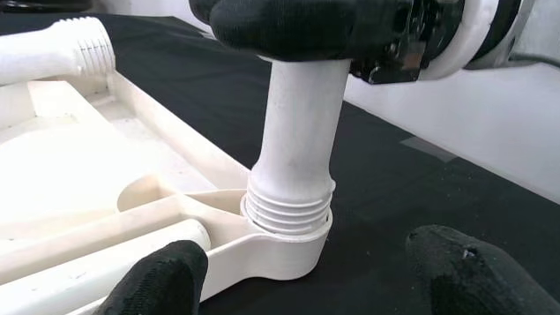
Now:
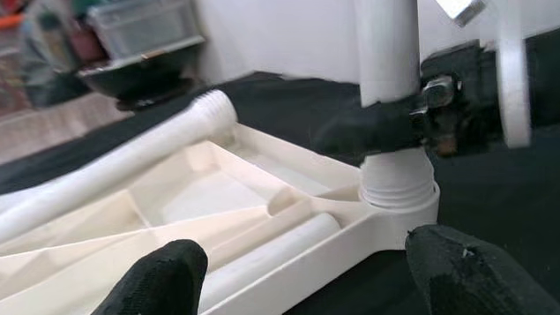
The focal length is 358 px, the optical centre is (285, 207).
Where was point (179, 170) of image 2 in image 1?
[12, 110]
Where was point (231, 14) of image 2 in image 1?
out of view
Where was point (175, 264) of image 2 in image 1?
on the gripper
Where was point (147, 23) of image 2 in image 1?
out of view
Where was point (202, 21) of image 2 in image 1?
out of view
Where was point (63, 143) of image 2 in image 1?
out of view
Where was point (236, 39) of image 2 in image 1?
out of view
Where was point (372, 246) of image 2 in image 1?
[245, 272]
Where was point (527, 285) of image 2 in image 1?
on the gripper
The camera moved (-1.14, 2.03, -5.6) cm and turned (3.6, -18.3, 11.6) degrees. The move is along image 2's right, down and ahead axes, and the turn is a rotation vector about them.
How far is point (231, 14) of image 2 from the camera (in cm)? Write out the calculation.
In image 1: out of view, so can't triangulate
Depth by eye: about 86.5 cm
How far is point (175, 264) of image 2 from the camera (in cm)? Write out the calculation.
In image 1: it moves with the camera, so can't triangulate
Depth by eye: about 8.2 cm
